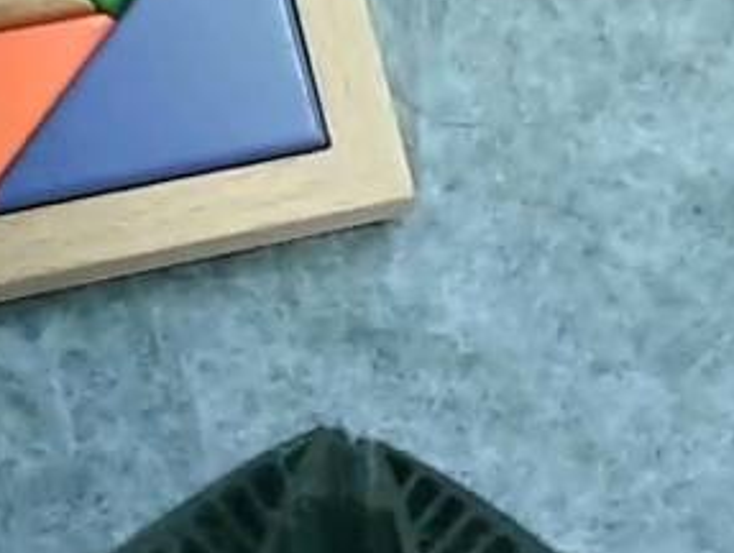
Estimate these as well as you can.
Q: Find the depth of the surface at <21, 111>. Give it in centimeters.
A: Depth: 16.5 centimeters.
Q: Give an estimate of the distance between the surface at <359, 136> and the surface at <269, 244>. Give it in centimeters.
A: Somewhere around 2.1 centimeters.
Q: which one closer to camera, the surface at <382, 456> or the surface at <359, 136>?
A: The surface at <382, 456> sits closer.
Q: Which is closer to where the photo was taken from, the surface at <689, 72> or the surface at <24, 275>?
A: Should be the surface at <24, 275>.
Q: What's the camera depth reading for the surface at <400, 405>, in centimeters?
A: Looks like 16.9 centimeters.
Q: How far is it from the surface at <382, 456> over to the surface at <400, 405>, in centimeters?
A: It's about 4.6 centimeters.
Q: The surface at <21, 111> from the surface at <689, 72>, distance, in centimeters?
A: About 10.4 centimeters apart.
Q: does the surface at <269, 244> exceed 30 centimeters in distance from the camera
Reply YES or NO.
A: NO.
